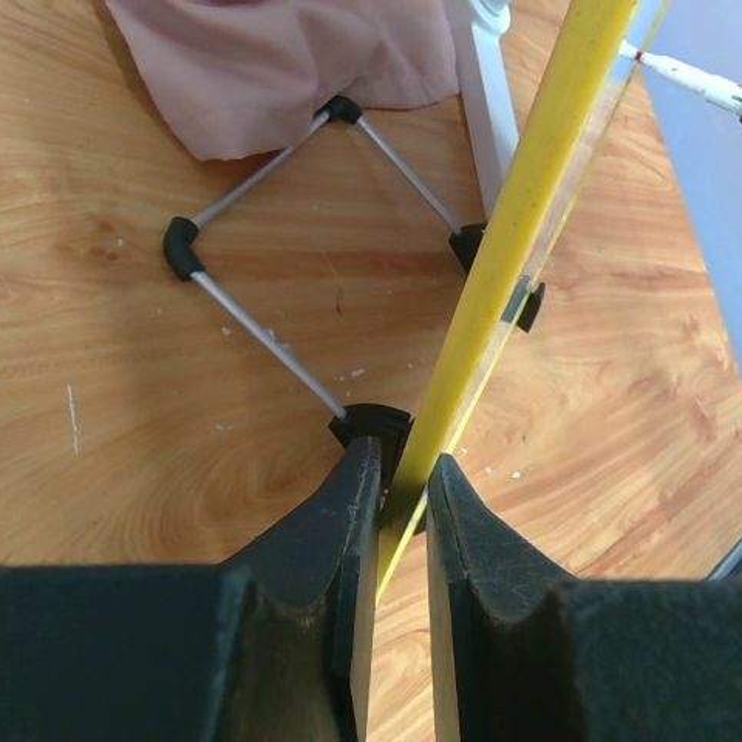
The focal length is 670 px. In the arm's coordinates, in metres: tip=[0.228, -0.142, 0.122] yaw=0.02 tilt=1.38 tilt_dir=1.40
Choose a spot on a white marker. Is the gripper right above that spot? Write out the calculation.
White marker: pixel (724, 93)
Where the gripper would land: (162, 532)
Offset right in the picture ~ 0.120 m
Offset up in the picture ~ 0.168 m
Picture right, in the arm's axes = (cos(yaw), sin(yaw)) = (cos(0.02), sin(0.02)) = (1.000, 0.020)
Picture up, in the arm's axes = (-sin(yaw), cos(yaw)) = (-0.020, 1.000)
Move = offset right * picture right + offset up * picture up = 0.120 * (1.000, 0.020) + 0.168 * (-0.020, 1.000) = (0.117, 0.170) m
Goal = tip + move = (0.228, -0.142) + (0.117, 0.170) = (0.345, 0.028) m
Length of the move = sqrt(0.117**2 + 0.170**2) = 0.206 m
Lined up (within 0.02 m)? 0.206 >= 0.02, so no
